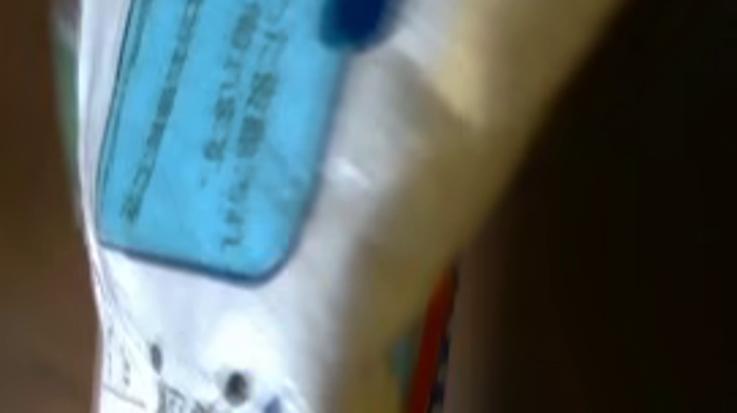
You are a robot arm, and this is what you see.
depth reading for the spot at pixel (14, 349) (centimetres) ... 36.3
proximity winner the spot at pixel (724, 126) vs the spot at pixel (28, 104) ... spot at pixel (724, 126)
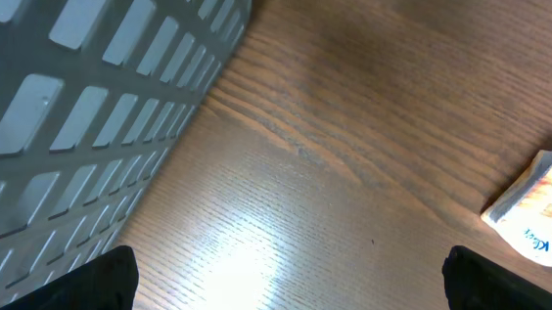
depth reading for the spot at pixel (399, 113) (centimetres) ... 26.3
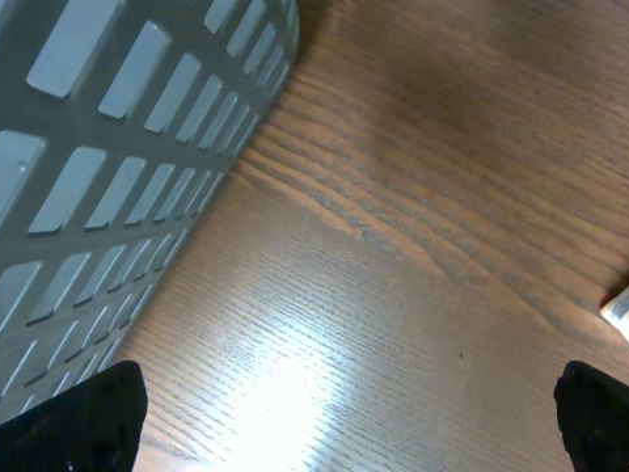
depth reading for the spot at pixel (551, 67) (centimetres) ... 25.2
